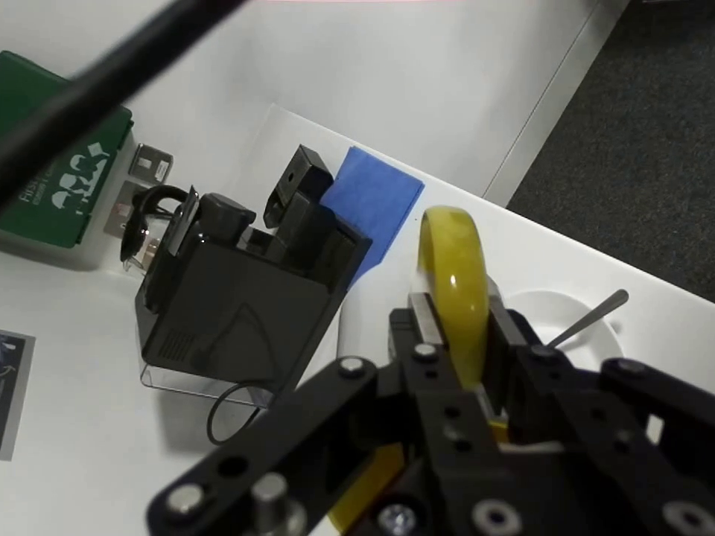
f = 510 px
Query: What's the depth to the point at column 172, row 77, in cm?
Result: 115.7 cm
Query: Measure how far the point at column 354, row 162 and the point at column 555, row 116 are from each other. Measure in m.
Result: 1.150 m
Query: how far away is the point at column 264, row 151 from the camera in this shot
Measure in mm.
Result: 1238 mm
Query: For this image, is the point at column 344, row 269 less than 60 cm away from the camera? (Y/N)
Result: N
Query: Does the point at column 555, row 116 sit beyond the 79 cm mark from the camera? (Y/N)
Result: Y
